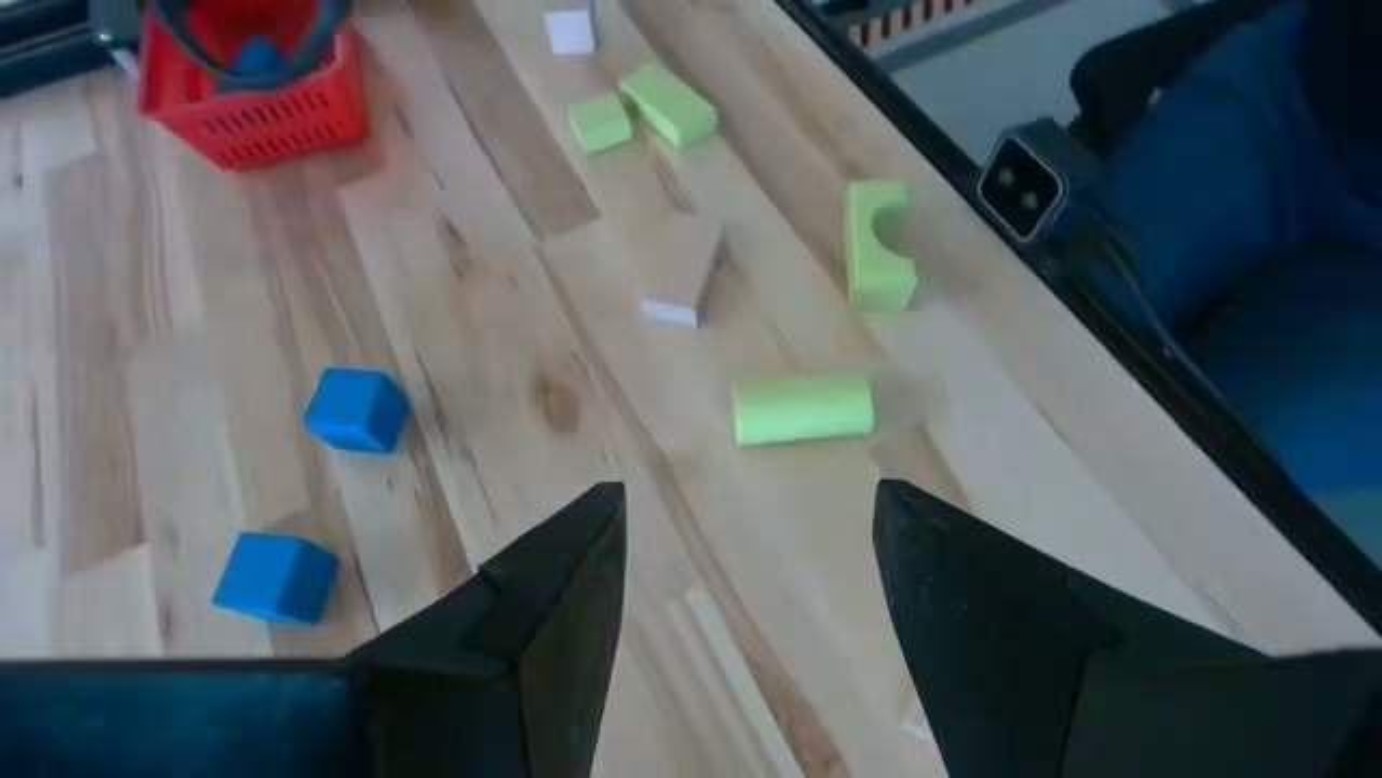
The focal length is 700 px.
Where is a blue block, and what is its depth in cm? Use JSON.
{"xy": [357, 409], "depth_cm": 31.4}
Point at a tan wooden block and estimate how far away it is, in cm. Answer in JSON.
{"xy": [683, 245], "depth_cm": 37.0}
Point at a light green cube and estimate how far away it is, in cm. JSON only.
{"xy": [674, 109], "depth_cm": 41.8}
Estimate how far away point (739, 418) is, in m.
0.314
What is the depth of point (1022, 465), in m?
0.318
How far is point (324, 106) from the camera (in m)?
0.406
